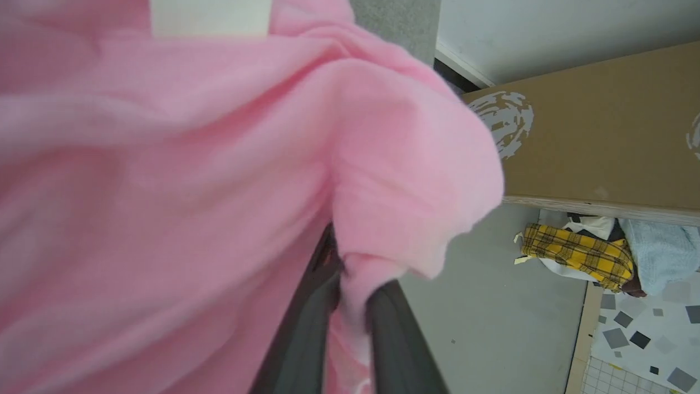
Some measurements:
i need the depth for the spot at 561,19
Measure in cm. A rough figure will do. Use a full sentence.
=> The spot at 561,19 sits 45 cm from the camera.
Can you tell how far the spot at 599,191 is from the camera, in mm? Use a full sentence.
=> From the viewpoint of this photo, the spot at 599,191 is 361 mm away.
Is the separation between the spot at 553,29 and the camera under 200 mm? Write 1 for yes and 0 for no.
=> 0
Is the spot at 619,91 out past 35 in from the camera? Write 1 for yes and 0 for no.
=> 0
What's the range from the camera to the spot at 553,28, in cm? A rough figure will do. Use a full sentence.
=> In camera coordinates, the spot at 553,28 has a depth of 47 cm.
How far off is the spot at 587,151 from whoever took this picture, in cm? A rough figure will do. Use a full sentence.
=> The estimated depth of the spot at 587,151 from the camera is 38 cm.
